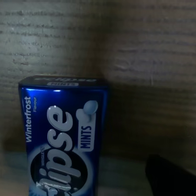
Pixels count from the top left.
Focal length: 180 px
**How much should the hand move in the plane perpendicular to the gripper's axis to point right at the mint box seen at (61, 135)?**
0.005 meters left, 0.023 meters up

